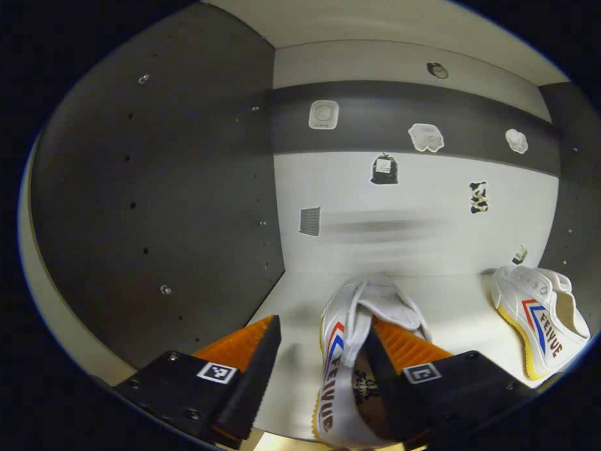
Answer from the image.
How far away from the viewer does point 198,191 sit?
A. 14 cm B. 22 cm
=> A
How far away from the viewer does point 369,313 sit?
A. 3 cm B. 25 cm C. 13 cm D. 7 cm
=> C
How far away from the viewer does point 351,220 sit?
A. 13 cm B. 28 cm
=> B
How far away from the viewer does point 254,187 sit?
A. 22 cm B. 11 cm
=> A
